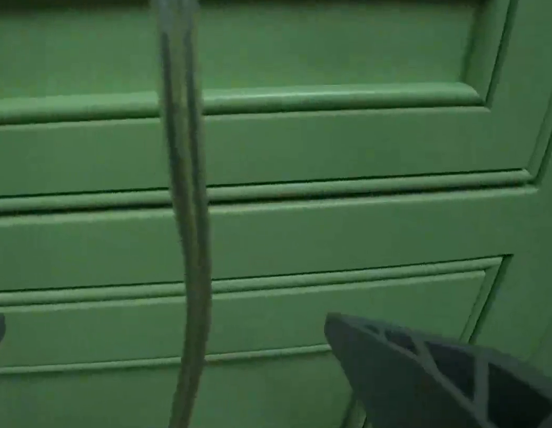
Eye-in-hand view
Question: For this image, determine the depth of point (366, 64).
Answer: about 7.9 inches

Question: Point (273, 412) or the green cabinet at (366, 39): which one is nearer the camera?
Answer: the green cabinet at (366, 39)

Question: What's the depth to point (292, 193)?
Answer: about 8.6 inches

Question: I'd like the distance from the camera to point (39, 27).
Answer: about 6.3 inches

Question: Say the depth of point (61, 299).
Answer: about 8.7 inches

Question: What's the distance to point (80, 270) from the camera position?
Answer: about 8.5 inches

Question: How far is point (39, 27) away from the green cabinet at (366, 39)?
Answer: about 4.7 inches

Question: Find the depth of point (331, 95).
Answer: about 7.9 inches

